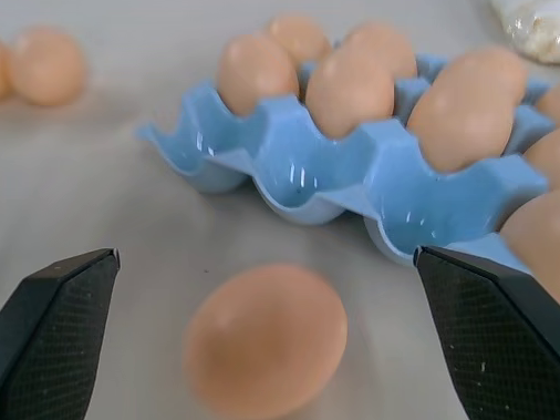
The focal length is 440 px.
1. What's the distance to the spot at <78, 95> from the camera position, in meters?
Estimated at 0.265 meters.
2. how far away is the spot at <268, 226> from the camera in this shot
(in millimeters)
That's 188 millimeters.
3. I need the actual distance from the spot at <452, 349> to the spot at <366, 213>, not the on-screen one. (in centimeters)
I'd say 7.3 centimeters.
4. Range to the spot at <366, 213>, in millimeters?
The spot at <366, 213> sits about 156 millimeters away.
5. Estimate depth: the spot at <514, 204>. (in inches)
Roughly 6.8 inches.
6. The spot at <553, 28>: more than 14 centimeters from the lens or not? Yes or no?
yes
